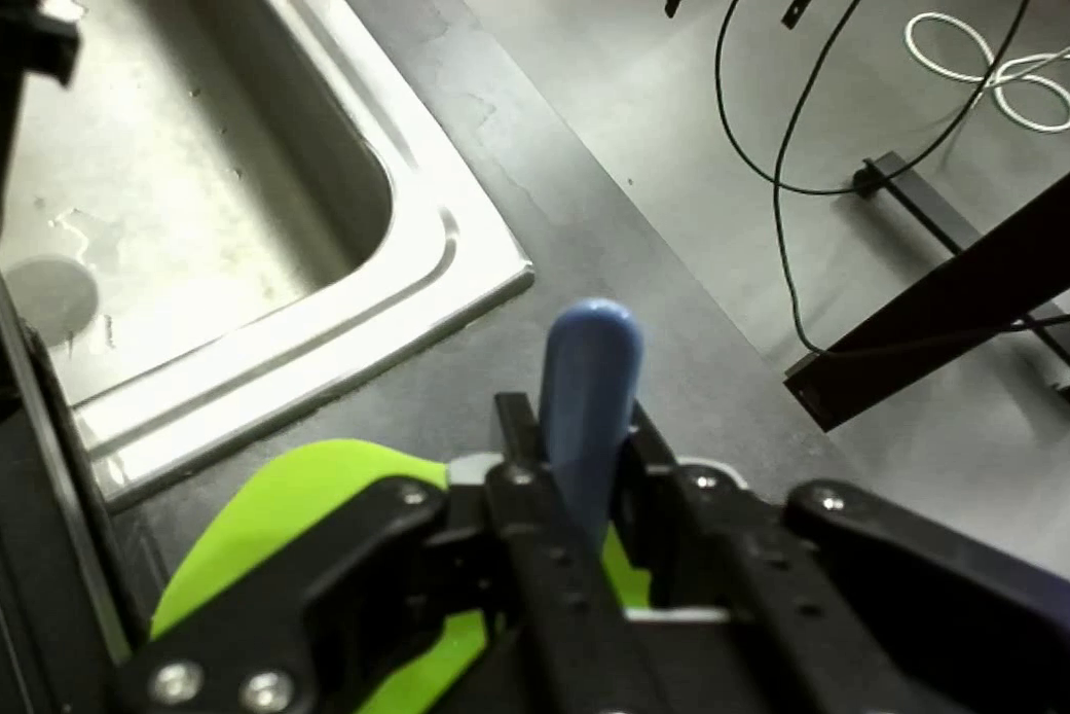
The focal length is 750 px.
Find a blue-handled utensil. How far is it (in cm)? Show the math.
Position in the image: (589, 391)
Edge pixels: (539, 414), (630, 427)
Size in pixels = √((630 − 539)² + (427 − 414)²) = 92 px
True size ≈ 1.8 cm
Depth = focal length × true size ÷ size in pixels = 750 × 1.8 ÷ 92 = 14.7 cm
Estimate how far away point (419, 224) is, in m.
0.335
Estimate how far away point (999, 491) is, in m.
1.304
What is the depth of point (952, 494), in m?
1.296
